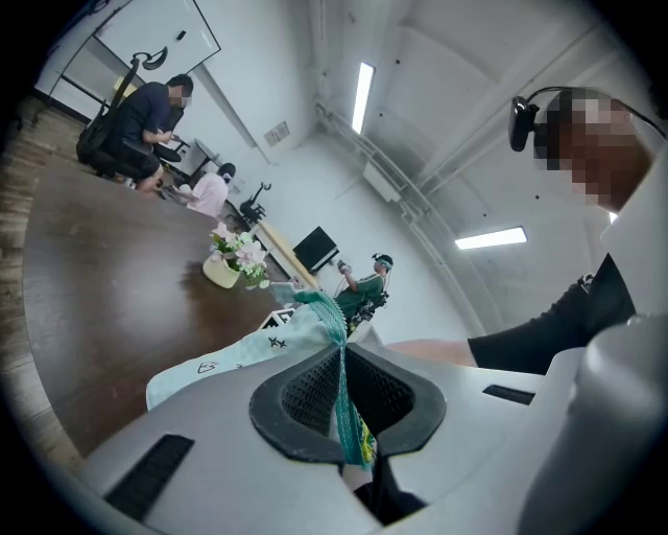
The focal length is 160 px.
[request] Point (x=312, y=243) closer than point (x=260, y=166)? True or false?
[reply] True.
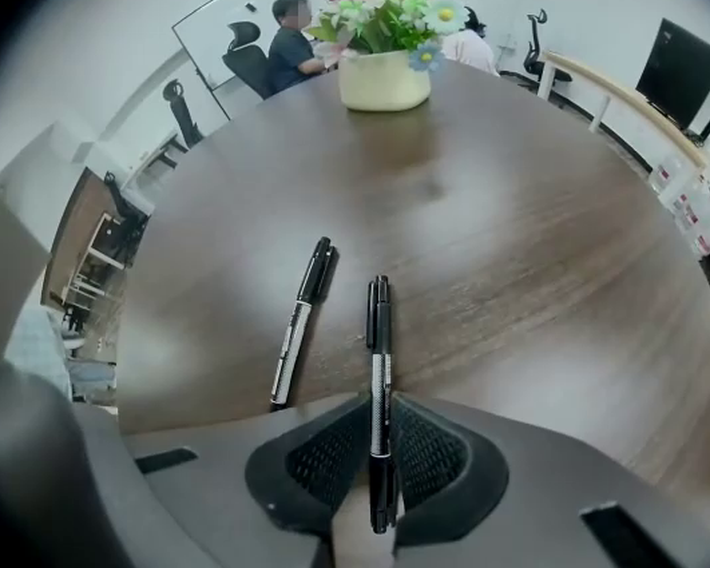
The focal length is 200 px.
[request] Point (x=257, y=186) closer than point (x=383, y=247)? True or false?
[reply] False.
